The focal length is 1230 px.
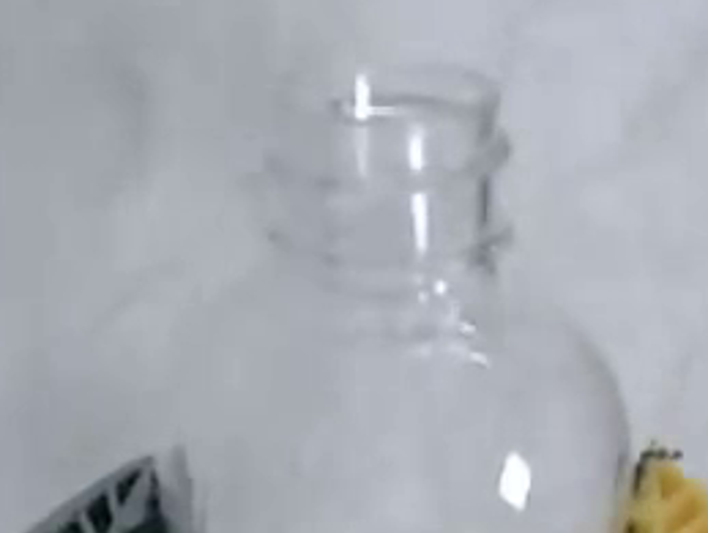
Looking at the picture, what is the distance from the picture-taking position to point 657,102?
18.2 cm

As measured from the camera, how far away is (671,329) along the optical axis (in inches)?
7.21

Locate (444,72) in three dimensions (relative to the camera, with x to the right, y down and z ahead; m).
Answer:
(0.013, -0.027, 0.176)

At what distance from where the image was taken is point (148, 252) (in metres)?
0.168

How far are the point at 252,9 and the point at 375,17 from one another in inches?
0.68

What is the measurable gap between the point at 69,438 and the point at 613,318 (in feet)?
0.262

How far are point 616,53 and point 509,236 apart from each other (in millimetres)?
31

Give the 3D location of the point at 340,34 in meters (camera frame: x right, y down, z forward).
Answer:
(-0.002, -0.032, 0.173)

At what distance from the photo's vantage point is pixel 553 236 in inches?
7.06

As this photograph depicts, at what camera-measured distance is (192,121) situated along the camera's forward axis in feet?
0.554

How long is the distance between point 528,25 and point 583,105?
0.014 metres

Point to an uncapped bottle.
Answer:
[419,307]

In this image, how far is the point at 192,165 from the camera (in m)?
0.169

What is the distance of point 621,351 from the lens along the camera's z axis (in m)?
0.182

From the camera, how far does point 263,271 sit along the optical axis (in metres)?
0.167
